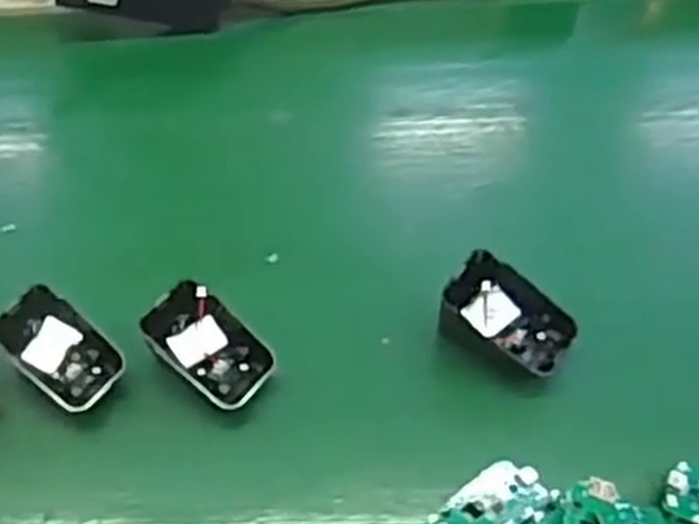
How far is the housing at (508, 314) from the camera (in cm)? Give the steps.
Edges: (449, 281), (563, 356)
True size ≈ 7.2 cm
Size in pixels = sqrt((563 - 449)^2 + (356 - 281)^2) = 136 px
Focal length ≈ 930 px
Distance from the camera = focal length * true size / size in pixels = 930 * 7.2 / 136 = 49.2 cm
